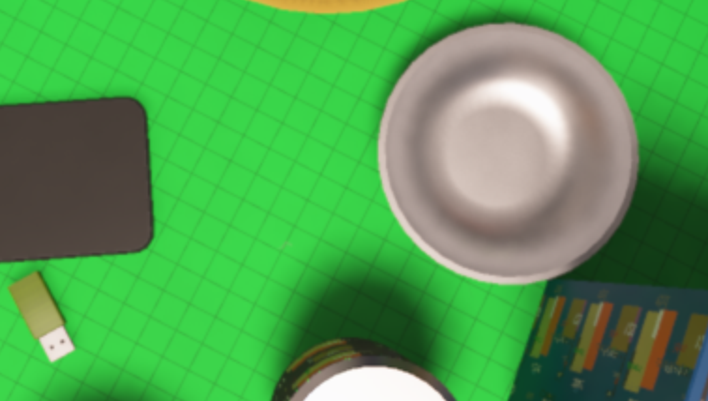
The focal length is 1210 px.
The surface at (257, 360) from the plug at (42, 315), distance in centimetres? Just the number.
9.9
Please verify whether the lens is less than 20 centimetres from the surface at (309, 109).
No.
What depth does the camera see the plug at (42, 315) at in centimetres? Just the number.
53.7
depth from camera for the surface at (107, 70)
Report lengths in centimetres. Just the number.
55.3
